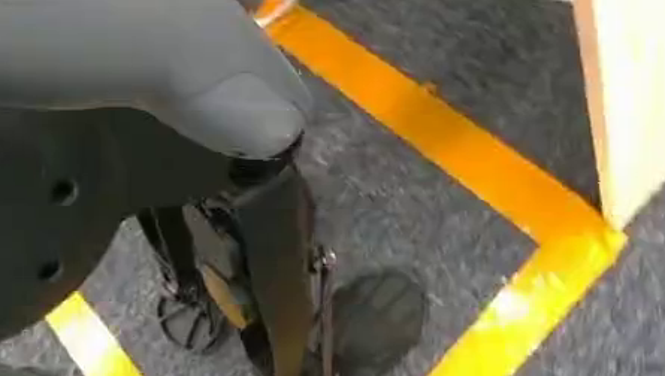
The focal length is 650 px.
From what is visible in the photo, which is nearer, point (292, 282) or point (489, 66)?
point (292, 282)

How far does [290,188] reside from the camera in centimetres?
37.8

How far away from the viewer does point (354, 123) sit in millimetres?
771

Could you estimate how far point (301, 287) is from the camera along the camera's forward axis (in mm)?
452

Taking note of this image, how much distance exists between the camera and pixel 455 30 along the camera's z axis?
76.9cm

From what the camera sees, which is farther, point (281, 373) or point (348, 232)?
point (348, 232)

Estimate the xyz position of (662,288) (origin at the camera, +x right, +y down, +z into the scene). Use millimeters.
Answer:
(290, 89, 569)

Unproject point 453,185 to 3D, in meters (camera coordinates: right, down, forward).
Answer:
(0.127, -0.001, 0.689)

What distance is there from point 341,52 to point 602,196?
37.8 centimetres

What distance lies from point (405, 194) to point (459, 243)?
83 millimetres

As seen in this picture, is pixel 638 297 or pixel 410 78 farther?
pixel 410 78

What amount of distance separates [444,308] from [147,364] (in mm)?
351

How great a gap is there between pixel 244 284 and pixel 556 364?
322mm

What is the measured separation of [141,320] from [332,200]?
27.1cm

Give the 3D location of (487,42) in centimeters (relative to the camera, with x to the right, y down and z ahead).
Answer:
(17.2, -16.0, 74.4)

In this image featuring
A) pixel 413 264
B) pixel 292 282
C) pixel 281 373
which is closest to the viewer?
pixel 292 282

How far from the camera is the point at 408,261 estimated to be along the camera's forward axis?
0.675 m

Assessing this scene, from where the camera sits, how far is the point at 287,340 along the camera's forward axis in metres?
0.494

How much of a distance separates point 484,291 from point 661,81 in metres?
0.256

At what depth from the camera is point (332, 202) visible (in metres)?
0.737

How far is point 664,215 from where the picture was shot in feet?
1.951

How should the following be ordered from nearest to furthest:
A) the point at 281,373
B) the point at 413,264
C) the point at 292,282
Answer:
the point at 292,282 < the point at 281,373 < the point at 413,264

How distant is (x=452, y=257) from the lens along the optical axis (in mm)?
659
